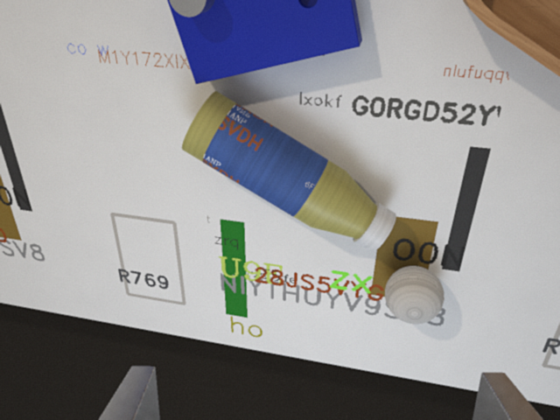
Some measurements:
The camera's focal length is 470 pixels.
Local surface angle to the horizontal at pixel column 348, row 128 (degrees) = 0
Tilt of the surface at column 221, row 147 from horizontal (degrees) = 10
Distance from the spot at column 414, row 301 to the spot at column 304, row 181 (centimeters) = 11.0
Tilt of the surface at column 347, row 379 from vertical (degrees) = 0
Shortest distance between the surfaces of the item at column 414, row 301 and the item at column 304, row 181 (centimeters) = 3.0
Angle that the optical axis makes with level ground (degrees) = 57
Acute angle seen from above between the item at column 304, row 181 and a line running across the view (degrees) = 29
